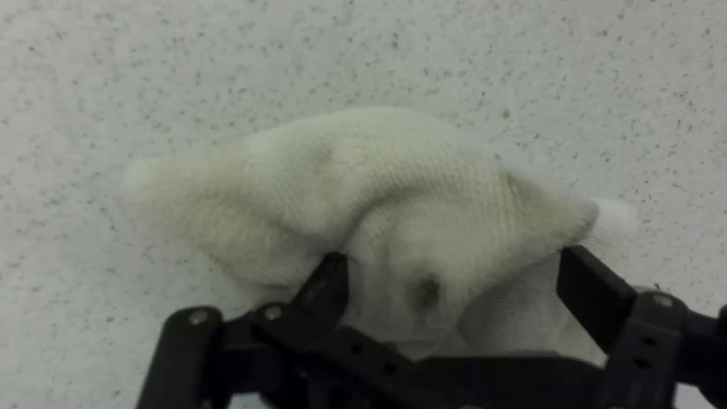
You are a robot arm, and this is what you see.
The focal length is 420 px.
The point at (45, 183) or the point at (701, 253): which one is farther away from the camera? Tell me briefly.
That's the point at (701, 253).
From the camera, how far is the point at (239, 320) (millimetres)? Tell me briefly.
Its depth is about 106 mm.
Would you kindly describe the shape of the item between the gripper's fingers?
It has an irregular, bunched-up shape with folds and pointed ends.
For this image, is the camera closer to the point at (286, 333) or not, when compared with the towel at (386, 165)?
yes
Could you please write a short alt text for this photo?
A crumpled white cloth with a dark stain lies on a speckled pale surface near a black robotic gripper.
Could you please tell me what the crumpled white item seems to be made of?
Soft, fuzzy woven fabric
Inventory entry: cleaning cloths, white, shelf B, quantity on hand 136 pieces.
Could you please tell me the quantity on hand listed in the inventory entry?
The inventory entry lists 136 pieces on hand.
